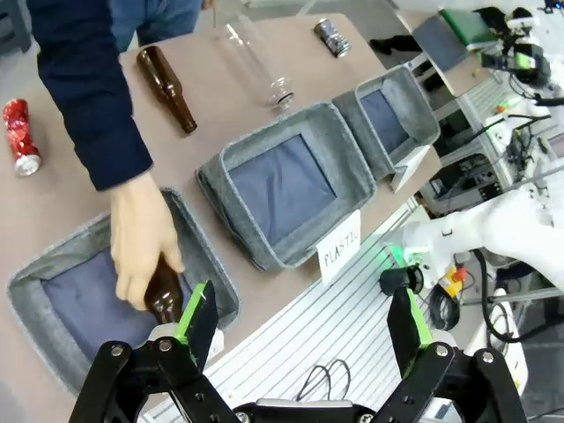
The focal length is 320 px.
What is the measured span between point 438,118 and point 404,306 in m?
1.902

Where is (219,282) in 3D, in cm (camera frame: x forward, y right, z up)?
(46.8, -9.4, -10.0)

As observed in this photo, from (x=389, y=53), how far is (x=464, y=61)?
94.0 centimetres

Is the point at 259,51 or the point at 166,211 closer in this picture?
the point at 166,211

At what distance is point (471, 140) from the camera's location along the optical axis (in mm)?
1604

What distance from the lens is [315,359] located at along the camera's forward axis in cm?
72.3

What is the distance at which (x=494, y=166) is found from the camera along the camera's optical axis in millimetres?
1583

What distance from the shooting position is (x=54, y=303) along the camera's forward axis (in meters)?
0.391

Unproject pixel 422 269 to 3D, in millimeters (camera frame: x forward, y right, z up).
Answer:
(910, 431, -163)

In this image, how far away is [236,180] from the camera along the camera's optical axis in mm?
585

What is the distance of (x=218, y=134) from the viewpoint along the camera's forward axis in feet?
1.961

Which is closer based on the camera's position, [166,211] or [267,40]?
[166,211]

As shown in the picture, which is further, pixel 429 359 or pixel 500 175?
pixel 500 175

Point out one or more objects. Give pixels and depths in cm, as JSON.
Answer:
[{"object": "sleeve", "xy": [88, 97], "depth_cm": 29.1}]

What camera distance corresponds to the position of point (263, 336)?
0.675 metres

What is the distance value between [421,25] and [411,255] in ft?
4.283

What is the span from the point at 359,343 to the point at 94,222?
70.0 cm

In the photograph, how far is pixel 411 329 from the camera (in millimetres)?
115
